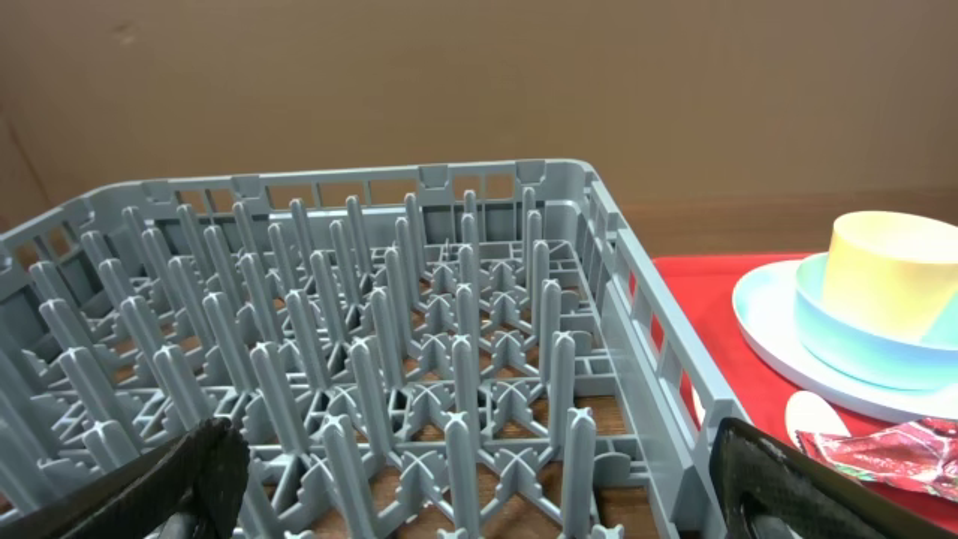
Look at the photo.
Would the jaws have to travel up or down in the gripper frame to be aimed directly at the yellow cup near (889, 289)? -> Shift down.
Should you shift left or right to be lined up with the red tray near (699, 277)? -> From what I can see, right.
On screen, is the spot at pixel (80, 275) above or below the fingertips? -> In the shot, the spot at pixel (80, 275) is above the fingertips.
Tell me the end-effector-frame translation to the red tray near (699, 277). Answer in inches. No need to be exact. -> Move 8in right, 5in down and 13in forward.
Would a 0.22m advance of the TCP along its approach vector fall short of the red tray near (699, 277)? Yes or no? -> Yes.
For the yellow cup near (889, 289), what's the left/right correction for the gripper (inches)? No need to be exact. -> 10in right.
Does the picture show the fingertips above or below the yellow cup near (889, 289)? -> The fingertips appear below the yellow cup near (889, 289) in the picture.
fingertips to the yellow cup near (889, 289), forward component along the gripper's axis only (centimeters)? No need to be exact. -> I'd say 20cm.
